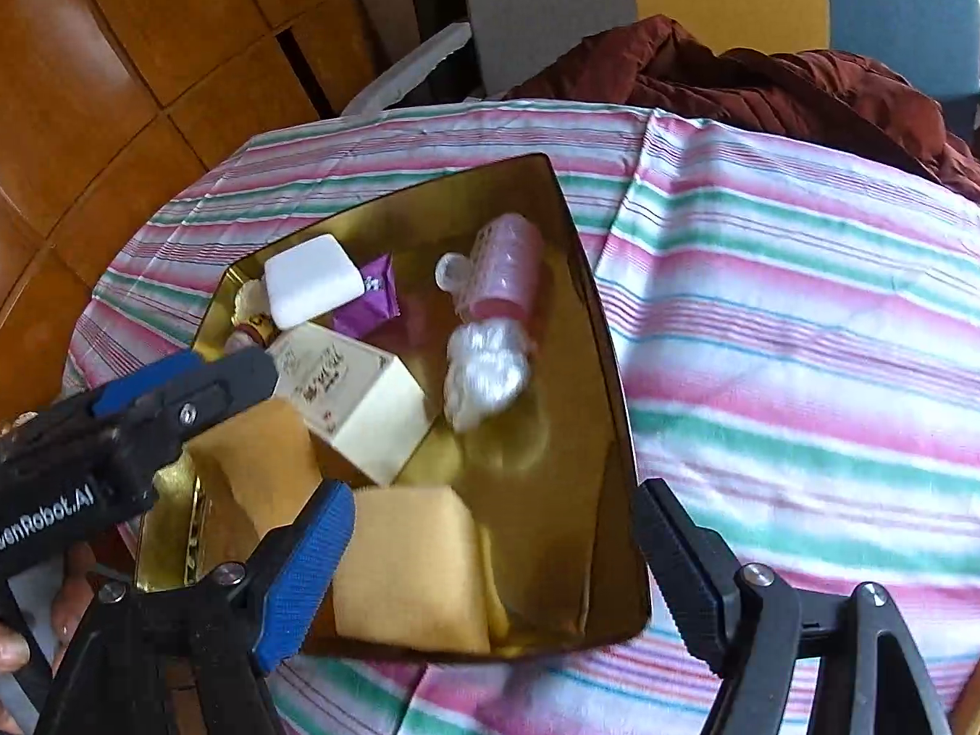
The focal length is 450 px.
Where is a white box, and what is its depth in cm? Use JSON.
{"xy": [355, 392], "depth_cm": 19.7}
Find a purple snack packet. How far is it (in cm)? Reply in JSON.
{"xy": [375, 308], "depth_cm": 27.0}
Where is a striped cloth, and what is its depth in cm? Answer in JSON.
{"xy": [821, 324], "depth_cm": 20.7}
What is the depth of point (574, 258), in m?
0.221
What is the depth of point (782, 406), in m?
0.191
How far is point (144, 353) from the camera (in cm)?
40.5
